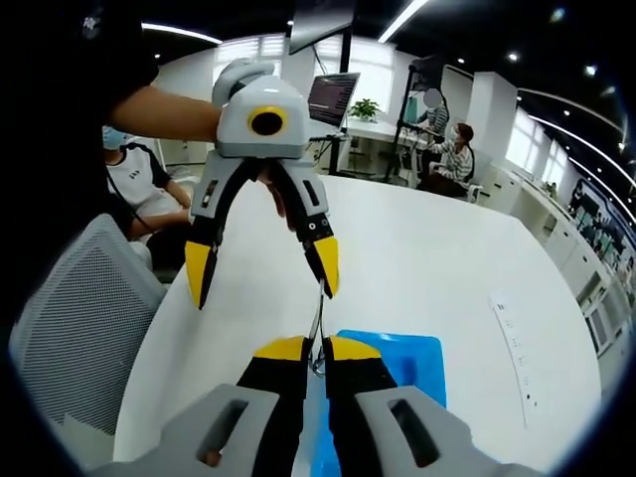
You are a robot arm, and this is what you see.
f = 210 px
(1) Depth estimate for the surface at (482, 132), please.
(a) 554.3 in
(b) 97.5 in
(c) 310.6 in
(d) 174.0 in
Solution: (b) 97.5 in
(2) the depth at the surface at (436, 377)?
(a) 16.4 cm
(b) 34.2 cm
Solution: (a) 16.4 cm
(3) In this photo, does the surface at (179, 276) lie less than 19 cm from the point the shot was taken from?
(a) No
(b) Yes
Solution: (a) No
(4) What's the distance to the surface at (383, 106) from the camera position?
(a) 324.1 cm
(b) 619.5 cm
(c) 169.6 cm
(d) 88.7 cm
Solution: (a) 324.1 cm
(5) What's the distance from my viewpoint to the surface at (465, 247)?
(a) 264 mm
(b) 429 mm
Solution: (b) 429 mm
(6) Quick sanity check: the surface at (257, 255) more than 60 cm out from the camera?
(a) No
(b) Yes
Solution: (a) No
